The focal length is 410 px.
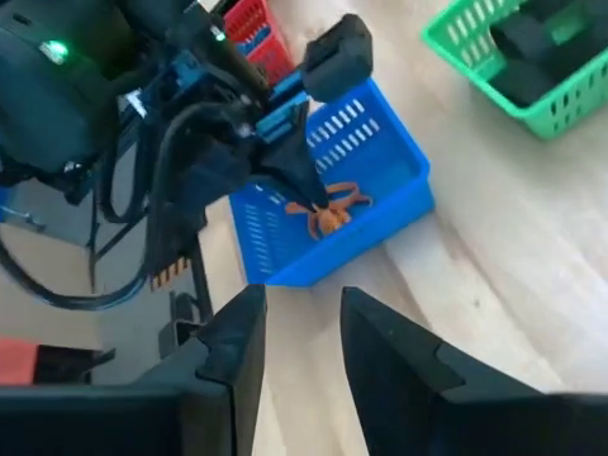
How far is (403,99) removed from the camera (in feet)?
1.187

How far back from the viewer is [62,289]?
2.097 meters

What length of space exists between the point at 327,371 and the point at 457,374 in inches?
10.21

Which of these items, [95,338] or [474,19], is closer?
[474,19]

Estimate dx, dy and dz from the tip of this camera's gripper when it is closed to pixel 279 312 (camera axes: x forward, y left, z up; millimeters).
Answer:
(247, 23, -54)

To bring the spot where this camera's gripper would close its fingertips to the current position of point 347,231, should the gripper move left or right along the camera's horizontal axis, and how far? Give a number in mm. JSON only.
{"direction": "right", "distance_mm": 28}

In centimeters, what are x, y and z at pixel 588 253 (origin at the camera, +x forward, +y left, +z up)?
(24.3, -15.8, -1.5)

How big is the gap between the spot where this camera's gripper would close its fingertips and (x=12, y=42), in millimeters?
146

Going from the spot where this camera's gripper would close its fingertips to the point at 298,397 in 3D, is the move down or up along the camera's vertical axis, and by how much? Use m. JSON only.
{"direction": "down", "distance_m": 0.111}

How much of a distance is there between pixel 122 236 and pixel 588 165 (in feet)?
7.737

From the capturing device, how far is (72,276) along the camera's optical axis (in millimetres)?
2226

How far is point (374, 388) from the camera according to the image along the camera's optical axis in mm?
82

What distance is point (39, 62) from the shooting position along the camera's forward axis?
14.8 cm

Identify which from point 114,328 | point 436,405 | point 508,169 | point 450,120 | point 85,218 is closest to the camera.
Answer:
point 436,405

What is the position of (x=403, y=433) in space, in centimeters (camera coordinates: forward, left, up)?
(7.0, -1.6, -3.5)

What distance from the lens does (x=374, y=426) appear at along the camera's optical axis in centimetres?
8.3

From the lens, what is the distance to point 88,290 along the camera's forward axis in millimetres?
2225

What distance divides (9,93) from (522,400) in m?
0.196

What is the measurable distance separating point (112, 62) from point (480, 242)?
9.50 inches

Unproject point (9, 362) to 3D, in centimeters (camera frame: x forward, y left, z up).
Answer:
(161.9, 125.2, -57.4)

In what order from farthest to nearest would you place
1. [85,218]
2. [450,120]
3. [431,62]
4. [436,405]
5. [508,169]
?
[85,218] → [431,62] → [450,120] → [508,169] → [436,405]

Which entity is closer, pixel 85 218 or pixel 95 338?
pixel 95 338

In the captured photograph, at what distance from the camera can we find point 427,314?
0.282m

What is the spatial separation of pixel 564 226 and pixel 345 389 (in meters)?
0.175

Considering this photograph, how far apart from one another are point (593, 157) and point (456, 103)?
0.340 feet

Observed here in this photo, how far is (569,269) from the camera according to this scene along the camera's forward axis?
24.6 centimetres

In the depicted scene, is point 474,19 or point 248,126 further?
point 474,19
